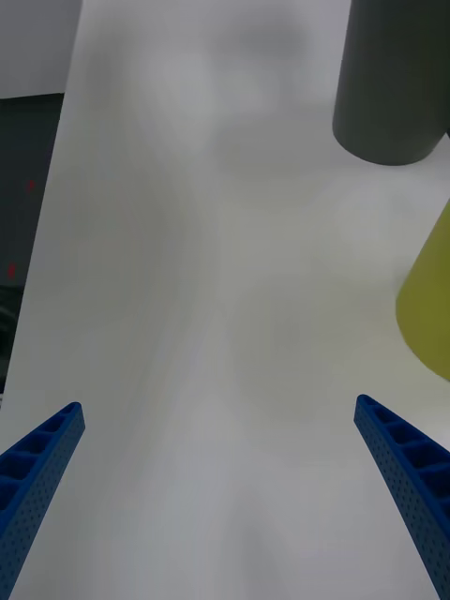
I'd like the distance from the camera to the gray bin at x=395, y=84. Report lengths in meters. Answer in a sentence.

Along the camera's viewing axis, the gray bin at x=395, y=84 is 0.43 m out.

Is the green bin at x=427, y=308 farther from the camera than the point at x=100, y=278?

No.

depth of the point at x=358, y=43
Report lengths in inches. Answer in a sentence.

The camera sees the point at x=358, y=43 at a depth of 17 in.

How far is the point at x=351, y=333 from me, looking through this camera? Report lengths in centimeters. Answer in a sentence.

Measured from the camera, the point at x=351, y=333 is 40 cm away.

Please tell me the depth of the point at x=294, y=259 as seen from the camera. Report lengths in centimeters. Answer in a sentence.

The point at x=294, y=259 has a depth from the camera of 45 cm.

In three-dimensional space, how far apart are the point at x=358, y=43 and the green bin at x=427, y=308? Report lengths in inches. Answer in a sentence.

The Euclidean distance from the point at x=358, y=43 to the green bin at x=427, y=308 measures 13 in.

